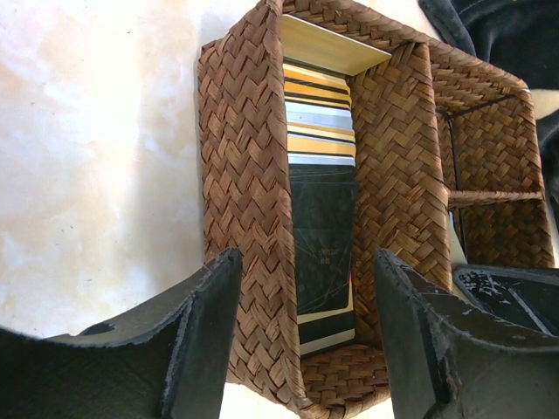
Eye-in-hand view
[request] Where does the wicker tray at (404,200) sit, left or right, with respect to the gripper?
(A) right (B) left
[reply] A
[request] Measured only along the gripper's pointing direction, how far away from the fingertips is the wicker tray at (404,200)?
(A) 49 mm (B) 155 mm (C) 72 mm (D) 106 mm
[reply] C
